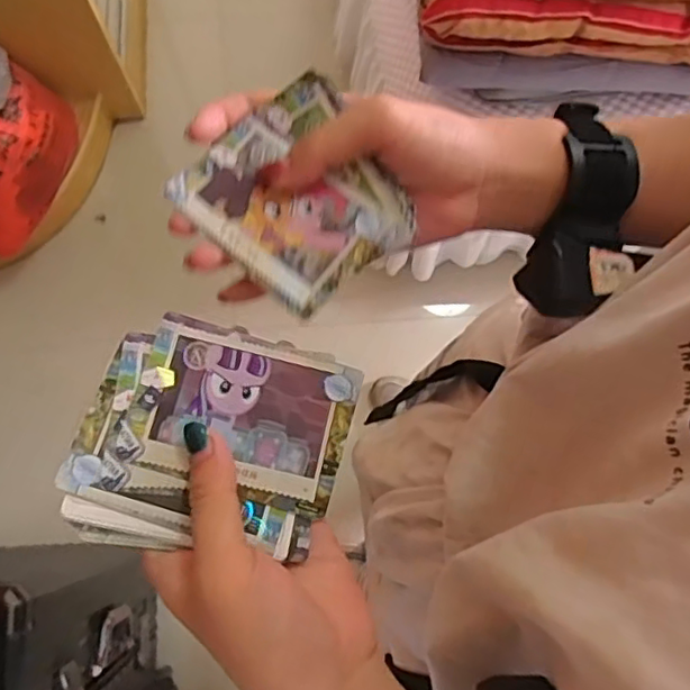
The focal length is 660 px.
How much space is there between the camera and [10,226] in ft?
3.69

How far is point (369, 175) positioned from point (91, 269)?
122.3 cm

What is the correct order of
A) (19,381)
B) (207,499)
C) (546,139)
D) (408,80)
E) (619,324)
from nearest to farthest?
1. (207,499)
2. (619,324)
3. (546,139)
4. (408,80)
5. (19,381)

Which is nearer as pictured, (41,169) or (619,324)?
(619,324)

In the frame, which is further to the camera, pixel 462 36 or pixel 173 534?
pixel 462 36

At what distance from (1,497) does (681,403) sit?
4.366ft

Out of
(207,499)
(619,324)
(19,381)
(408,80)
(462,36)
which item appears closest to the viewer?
(207,499)

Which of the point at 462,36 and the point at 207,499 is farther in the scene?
the point at 462,36

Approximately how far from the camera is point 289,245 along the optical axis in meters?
0.28

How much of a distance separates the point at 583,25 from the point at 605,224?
63.0 centimetres

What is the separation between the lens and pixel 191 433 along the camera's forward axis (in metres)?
0.26

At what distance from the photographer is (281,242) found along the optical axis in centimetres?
28.4

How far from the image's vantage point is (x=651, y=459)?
24.8 cm

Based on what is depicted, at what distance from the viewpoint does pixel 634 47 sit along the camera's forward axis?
2.876ft

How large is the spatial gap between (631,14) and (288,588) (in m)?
0.84

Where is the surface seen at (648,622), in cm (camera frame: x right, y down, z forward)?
(9.1, 8.3, 21.1)

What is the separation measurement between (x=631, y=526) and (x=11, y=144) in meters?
1.11

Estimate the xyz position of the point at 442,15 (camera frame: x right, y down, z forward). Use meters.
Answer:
(0.121, -0.412, 0.792)

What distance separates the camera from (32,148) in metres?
1.09

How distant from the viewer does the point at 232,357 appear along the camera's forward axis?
0.27m

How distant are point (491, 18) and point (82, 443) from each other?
75.6 centimetres

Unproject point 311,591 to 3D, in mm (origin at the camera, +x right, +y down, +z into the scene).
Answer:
(-13, 94, 263)

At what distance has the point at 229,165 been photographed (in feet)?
0.95
